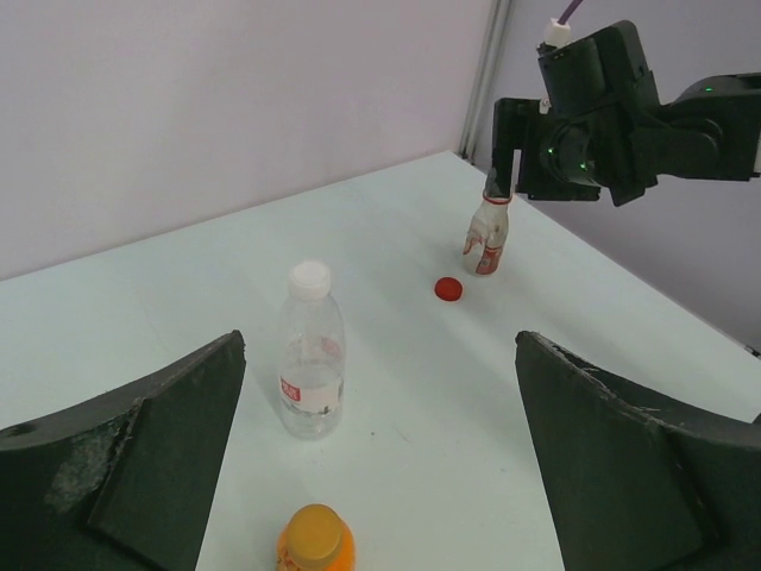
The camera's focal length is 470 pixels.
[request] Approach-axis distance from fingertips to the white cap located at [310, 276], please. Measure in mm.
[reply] 159 millimetres
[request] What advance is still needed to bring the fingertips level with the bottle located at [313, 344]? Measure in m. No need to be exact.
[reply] 0.14 metres
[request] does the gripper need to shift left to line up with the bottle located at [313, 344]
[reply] yes
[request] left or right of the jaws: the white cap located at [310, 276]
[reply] left
